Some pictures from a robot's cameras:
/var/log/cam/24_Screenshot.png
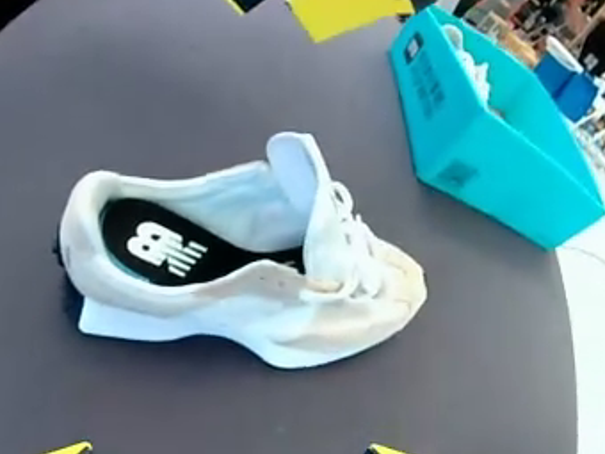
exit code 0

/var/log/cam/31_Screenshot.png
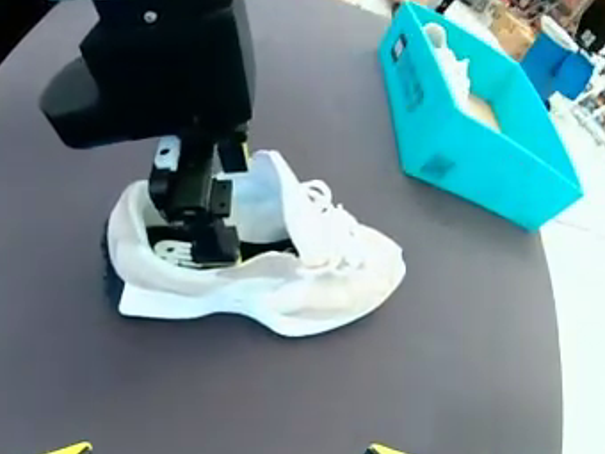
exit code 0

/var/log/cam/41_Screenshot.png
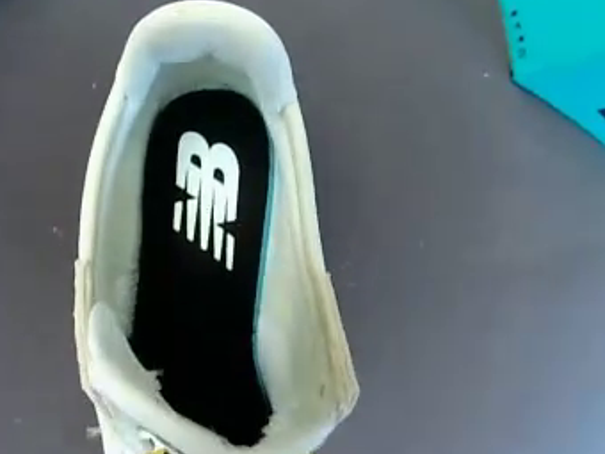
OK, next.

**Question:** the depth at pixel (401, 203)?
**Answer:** 23.3 centimetres

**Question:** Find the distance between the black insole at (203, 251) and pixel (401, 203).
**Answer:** 12.9 centimetres

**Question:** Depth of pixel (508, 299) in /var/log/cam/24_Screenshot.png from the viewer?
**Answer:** 43.7 centimetres

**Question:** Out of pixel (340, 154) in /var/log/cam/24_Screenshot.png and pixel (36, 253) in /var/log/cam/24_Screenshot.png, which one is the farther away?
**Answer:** Pixel (340, 154) in /var/log/cam/24_Screenshot.png

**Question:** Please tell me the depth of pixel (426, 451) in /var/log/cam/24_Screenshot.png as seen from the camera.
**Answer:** 28.9 centimetres

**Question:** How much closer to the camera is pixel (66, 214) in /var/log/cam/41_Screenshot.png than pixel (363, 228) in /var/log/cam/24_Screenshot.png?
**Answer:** 10.3 centimetres

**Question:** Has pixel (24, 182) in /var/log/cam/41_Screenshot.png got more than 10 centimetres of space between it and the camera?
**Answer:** Yes

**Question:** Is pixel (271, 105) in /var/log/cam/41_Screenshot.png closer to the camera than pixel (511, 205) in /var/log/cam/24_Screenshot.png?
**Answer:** Yes

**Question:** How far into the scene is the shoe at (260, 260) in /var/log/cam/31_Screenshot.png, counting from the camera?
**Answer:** 27.5 centimetres

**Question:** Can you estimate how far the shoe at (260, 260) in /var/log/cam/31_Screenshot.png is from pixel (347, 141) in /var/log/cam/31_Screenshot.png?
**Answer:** 31.0 centimetres

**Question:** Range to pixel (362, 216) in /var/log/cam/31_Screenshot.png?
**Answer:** 46.4 centimetres

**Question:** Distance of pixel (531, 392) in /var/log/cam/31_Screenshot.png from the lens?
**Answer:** 43.7 centimetres

